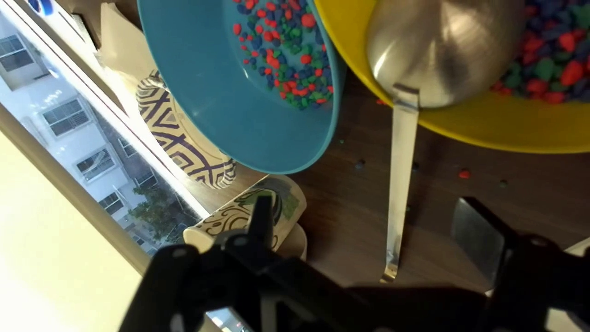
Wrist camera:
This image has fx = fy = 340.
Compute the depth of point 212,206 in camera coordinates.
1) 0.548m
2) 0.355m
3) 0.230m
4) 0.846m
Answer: 1)
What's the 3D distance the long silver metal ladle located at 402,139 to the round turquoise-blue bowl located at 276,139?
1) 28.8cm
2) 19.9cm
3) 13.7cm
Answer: 3)
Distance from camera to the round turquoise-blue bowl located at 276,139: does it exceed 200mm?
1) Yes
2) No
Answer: 1)
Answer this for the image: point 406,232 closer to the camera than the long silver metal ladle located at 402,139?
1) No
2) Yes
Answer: 1)
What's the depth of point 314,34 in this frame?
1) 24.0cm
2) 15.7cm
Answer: 1)
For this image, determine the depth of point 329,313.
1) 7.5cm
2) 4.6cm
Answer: 1)
